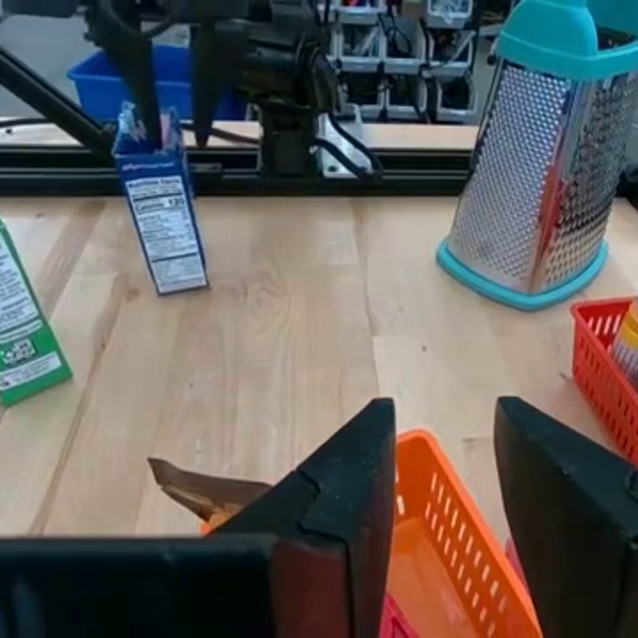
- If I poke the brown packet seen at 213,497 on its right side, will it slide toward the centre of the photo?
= no
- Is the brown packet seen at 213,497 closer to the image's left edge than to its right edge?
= yes
